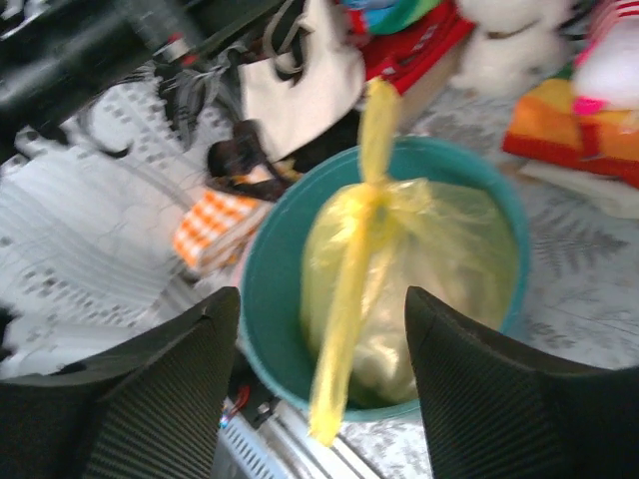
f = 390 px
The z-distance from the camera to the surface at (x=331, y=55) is 25.0 inches.
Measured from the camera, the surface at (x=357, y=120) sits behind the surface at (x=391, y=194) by 17.0 inches.
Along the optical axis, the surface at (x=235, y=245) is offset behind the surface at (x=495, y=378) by 27.6 inches.
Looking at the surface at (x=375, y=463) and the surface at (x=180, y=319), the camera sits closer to the surface at (x=180, y=319).
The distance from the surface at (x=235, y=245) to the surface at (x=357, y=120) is 13.3 inches.
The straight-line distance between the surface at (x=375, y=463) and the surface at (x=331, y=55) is 24.1 inches.
